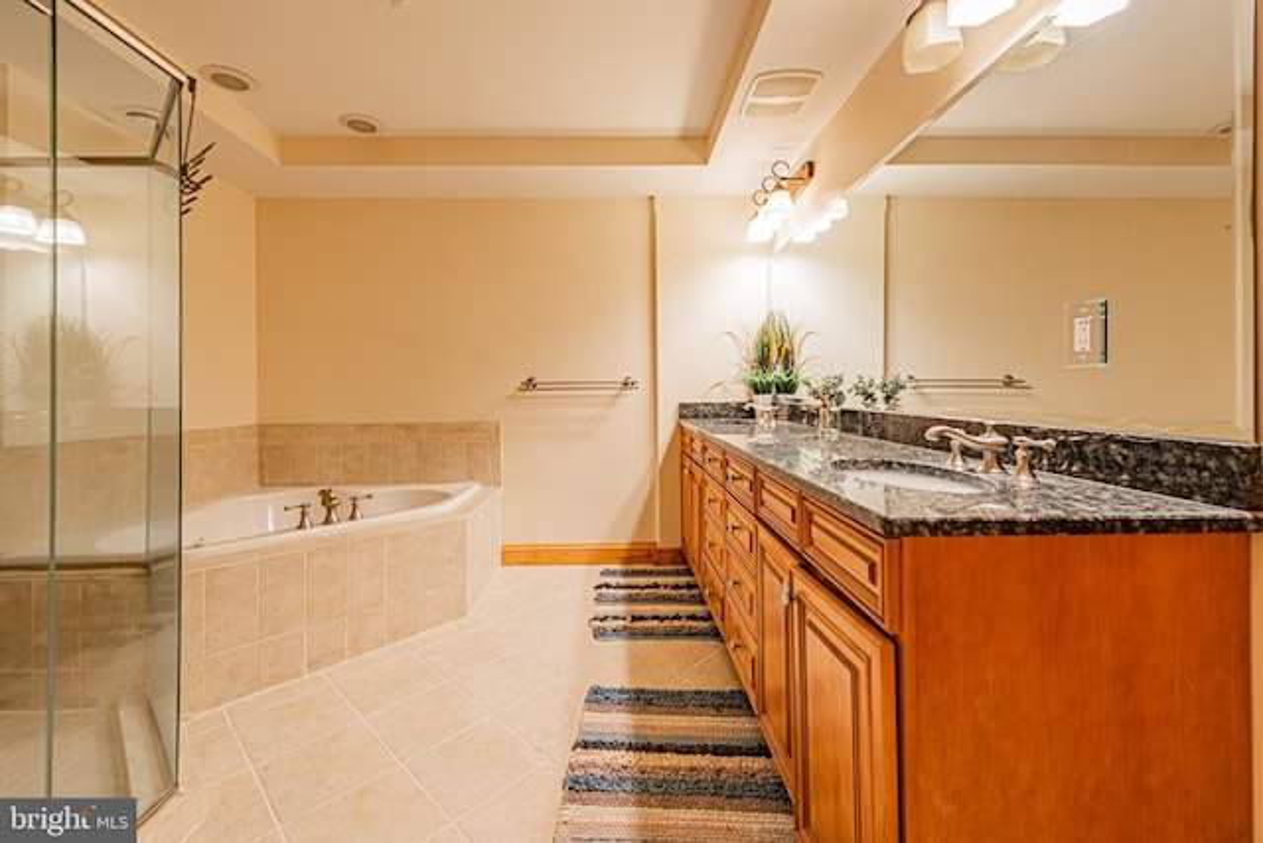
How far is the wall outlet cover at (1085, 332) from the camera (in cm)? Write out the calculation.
Edges: (1087, 300), (1087, 367)
True span ≈ 14.3 cm
Span in the image = 367 − 300 = 67 px
Focal length ≈ 520 px
Depth = focal length × true span / span in the image = 520 × 14.3 / 67 = 111.0 cm
